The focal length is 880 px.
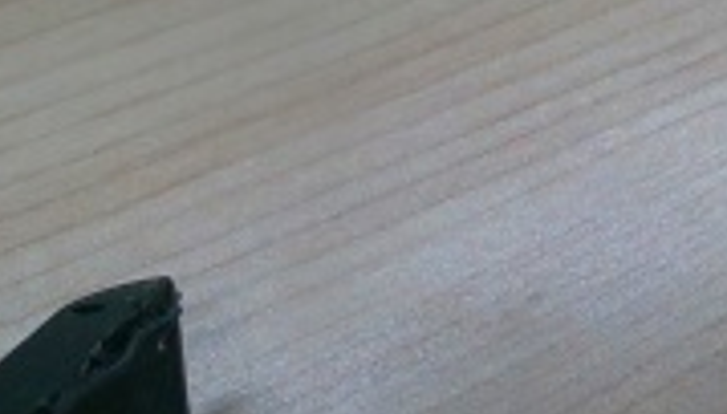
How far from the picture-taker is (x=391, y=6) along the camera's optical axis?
141 millimetres

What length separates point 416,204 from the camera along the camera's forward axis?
12.0 cm

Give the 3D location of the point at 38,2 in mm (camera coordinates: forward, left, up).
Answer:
(146, 50, 32)

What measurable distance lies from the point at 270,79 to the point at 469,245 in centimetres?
4.1

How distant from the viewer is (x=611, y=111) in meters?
0.126

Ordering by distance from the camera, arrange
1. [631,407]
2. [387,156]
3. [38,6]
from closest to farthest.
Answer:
[631,407]
[387,156]
[38,6]

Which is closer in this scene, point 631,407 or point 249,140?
point 631,407

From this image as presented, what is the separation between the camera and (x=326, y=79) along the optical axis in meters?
0.133

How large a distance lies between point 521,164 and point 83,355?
6.9cm

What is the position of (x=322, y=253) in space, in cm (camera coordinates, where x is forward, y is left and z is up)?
(11.7, 0.5, -0.6)

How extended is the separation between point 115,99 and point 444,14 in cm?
5.1

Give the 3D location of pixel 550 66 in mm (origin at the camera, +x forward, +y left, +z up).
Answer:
(132, -28, 21)

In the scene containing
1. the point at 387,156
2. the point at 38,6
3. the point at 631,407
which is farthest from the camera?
the point at 38,6

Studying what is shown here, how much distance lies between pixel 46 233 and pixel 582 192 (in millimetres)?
72

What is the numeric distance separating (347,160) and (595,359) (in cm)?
4.4

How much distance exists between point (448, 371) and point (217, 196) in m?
0.040

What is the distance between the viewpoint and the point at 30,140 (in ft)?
0.427

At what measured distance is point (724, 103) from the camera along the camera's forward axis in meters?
0.126

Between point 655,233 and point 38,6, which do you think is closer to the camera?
point 655,233

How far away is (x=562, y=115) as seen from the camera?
0.126m

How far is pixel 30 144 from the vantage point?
130mm

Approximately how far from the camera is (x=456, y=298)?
0.112m
